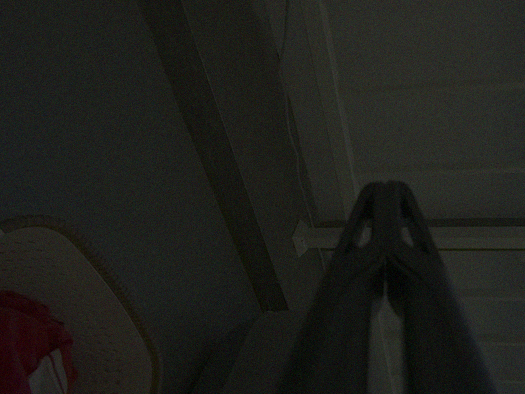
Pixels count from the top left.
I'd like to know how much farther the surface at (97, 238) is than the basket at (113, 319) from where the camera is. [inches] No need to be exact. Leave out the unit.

5

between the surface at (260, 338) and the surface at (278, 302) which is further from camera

surface at (278, 302)

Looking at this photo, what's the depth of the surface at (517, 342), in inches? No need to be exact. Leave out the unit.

41

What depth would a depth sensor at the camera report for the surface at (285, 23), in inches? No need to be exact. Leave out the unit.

37

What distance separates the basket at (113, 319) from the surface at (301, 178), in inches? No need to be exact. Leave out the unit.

27

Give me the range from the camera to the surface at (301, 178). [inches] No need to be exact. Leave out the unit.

44

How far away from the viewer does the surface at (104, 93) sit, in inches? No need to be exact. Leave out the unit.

25

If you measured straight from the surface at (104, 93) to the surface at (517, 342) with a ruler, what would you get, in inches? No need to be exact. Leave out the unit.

46

